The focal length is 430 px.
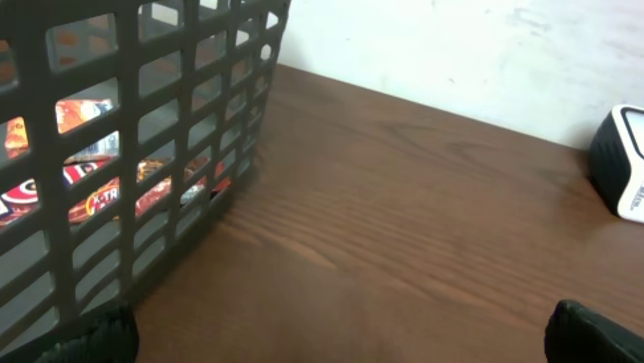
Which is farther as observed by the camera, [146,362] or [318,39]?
[318,39]

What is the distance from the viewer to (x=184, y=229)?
282 millimetres

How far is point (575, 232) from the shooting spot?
16.40 inches

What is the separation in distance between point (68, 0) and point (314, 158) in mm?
333

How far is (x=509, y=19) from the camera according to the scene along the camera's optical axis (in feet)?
1.69

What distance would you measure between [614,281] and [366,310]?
0.23 m

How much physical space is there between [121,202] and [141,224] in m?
0.03

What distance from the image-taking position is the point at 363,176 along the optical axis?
1.405 feet

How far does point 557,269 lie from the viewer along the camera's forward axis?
0.37 m

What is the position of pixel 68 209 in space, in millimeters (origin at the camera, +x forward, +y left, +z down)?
(153, 89, 10)

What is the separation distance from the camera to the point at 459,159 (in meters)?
0.49

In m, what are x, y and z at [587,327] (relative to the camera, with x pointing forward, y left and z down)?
(0.079, -0.050, 0.027)

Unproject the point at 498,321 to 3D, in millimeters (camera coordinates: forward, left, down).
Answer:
(311, -129, 102)

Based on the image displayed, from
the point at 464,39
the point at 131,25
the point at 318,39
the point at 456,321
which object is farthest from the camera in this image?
the point at 318,39

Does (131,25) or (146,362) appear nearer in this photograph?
(131,25)

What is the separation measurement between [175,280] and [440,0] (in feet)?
1.46

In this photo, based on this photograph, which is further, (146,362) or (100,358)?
(146,362)

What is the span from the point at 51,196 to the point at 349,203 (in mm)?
273

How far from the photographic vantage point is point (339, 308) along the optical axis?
29.7cm

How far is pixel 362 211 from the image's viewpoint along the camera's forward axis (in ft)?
1.26

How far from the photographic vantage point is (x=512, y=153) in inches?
20.78

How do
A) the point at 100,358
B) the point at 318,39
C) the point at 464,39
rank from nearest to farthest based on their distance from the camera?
the point at 100,358 < the point at 464,39 < the point at 318,39

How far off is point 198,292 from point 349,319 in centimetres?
10.2
